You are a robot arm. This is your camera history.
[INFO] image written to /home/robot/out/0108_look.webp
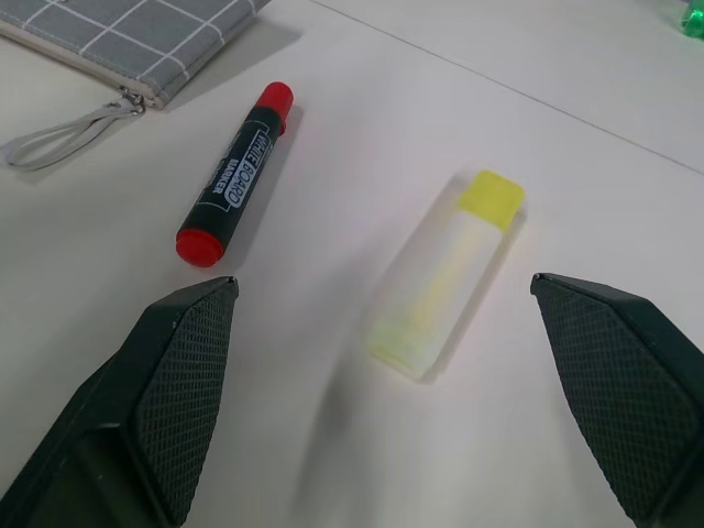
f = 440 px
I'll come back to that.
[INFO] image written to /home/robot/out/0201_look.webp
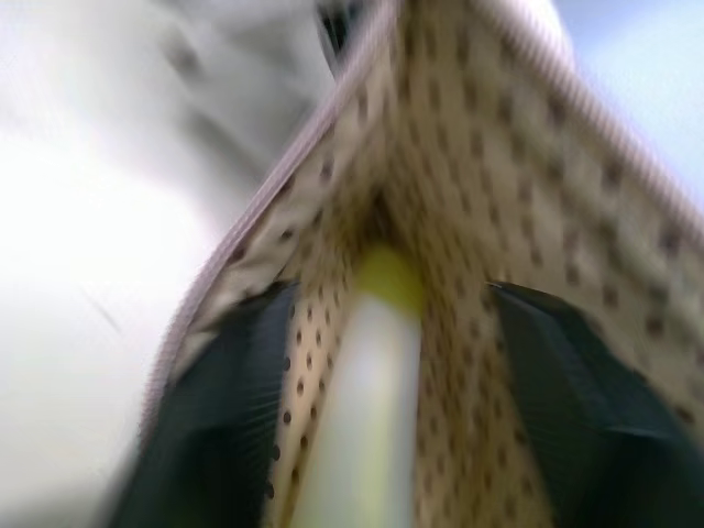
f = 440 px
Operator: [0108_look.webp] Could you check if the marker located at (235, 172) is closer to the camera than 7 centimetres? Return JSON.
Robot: {"estimate": false}
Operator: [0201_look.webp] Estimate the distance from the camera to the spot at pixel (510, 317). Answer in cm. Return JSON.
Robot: {"estimate_cm": 9.2}
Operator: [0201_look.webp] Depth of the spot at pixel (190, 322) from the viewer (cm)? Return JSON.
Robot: {"estimate_cm": 8.1}
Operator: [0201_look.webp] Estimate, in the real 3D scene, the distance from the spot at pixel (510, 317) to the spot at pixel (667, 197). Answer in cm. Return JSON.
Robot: {"estimate_cm": 3.6}
